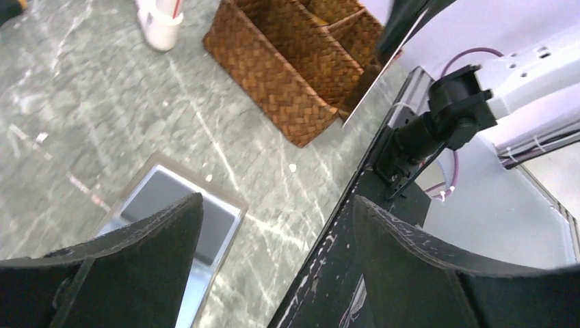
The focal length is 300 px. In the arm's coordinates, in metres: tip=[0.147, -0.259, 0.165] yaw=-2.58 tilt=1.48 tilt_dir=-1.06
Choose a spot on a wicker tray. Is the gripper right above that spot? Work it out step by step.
Wicker tray: at (269, 49)
Spot straight below the gripper: (202, 263)
Gap right in the image ≈ 0.017 m
Gap up in the image ≈ 0.215 m
Image right, in the arm's axes = (cos(yaw), sin(yaw)) = (cos(-2.58), sin(-2.58)) = (-0.846, -0.533)
Image up, in the arm's axes = (-sin(yaw), cos(yaw)) = (0.533, -0.846)
Move = gap right × image right + gap up × image up = 0.017 × (-0.846, -0.533) + 0.215 × (0.533, -0.846) = (0.100, -0.191) m
New position = tip + move = (0.147, -0.259) + (0.100, -0.191) = (0.247, -0.450) m
Distance to move = √(0.100² + (-0.191)²) = 0.216 m
Lined up (within 0.02 m)? 0.216 ≥ 0.02, so no
